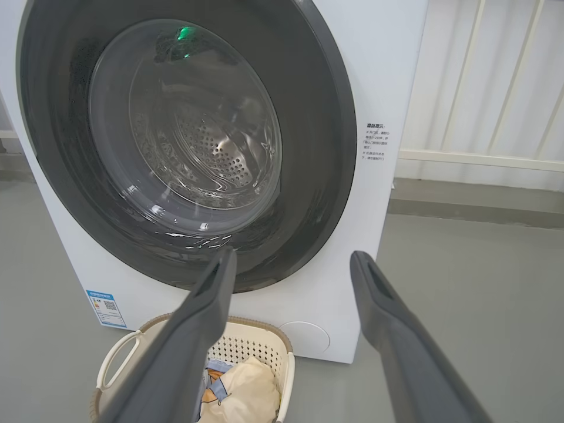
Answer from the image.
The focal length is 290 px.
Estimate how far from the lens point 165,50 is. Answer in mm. 370 mm
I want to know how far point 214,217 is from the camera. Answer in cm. 48.7 cm
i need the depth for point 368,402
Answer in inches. 20.5 in
